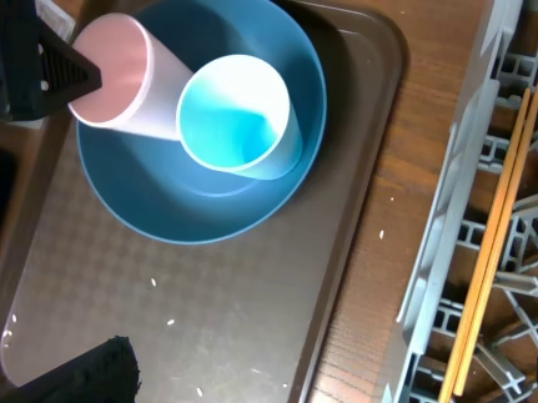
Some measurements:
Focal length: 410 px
Left or right: which way must the jaws travel to line up with the glossy blue plate at x=184, y=203?
=> Left.
The chopstick at x=524, y=144 — how much sideways and how much up or down to line up? A rough figure will do.
=> Right by 12 cm, up by 1 cm.
Please find the distance between the brown tray at x=245, y=292 and the gripper's fingertips. A rough figure will do.
=> 25 cm.
